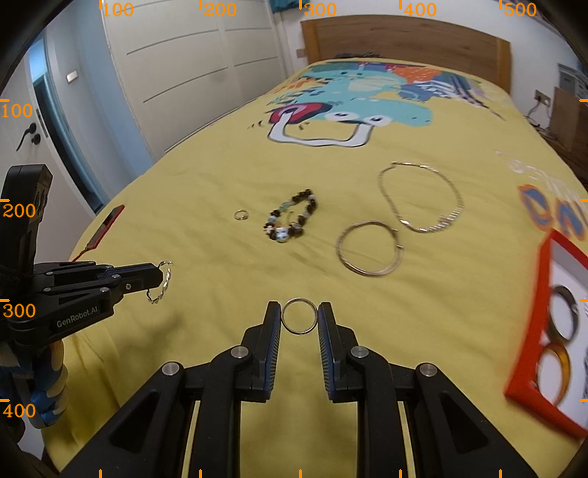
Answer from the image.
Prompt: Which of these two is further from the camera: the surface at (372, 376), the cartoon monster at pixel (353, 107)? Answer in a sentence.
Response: The cartoon monster at pixel (353, 107) is deeper.

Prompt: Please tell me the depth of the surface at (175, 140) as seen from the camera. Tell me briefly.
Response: 952 mm.

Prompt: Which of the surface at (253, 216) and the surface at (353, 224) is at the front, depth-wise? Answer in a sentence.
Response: The closer one is the surface at (353, 224).

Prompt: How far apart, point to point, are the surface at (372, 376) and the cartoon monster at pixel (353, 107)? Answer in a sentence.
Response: It comes to 651 mm.

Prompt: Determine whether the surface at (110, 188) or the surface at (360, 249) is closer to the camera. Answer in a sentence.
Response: The surface at (360, 249) is nearer.

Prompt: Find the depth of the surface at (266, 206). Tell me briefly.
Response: 300 mm.

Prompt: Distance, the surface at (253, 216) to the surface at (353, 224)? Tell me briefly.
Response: About 131 mm.

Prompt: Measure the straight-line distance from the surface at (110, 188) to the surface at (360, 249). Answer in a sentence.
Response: It's about 1582 mm.

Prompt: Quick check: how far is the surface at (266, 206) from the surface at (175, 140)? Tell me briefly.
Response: Estimated: 1026 mm.

